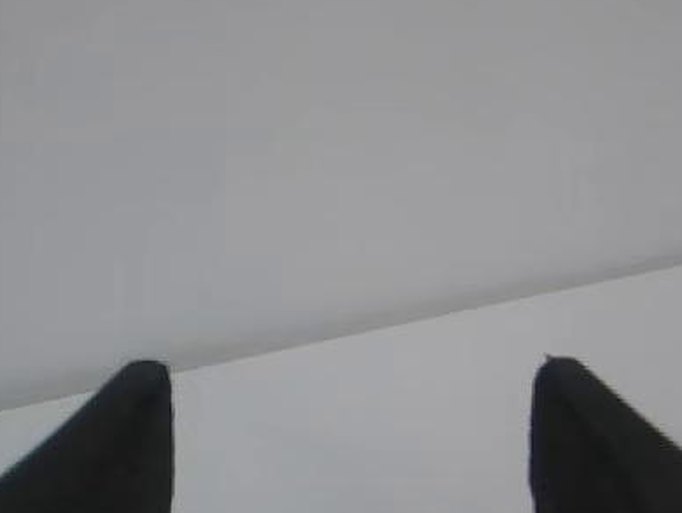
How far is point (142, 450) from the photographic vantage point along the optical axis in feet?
0.332

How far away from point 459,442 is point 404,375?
7.0cm

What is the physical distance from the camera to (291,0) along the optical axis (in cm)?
48.2

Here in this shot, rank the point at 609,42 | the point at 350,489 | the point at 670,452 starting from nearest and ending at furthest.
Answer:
the point at 670,452 → the point at 350,489 → the point at 609,42

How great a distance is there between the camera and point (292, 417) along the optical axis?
0.505 meters

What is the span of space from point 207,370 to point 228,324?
39mm

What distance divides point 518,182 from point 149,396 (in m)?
0.534

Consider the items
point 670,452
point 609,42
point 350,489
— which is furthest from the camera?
point 609,42

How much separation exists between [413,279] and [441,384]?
0.099 m

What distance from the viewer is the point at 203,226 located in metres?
0.532

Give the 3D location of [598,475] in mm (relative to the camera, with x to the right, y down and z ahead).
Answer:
(28, 23, 94)

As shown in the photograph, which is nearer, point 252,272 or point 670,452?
point 670,452

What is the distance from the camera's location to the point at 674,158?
66.4 centimetres

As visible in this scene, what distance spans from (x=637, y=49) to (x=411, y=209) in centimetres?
19.4

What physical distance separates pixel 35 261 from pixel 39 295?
22 mm

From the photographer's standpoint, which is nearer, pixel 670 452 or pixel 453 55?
pixel 670 452

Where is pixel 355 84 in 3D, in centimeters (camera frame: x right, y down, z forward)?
(0.9, -10.6, 52.5)

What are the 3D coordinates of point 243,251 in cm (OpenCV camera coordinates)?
(-6.2, -0.3, 55.2)

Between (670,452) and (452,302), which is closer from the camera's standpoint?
(670,452)

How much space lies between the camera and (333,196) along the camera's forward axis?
0.558 m

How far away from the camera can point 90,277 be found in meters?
0.518

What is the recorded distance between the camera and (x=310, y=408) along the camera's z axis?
1.690 ft

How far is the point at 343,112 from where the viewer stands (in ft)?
1.745
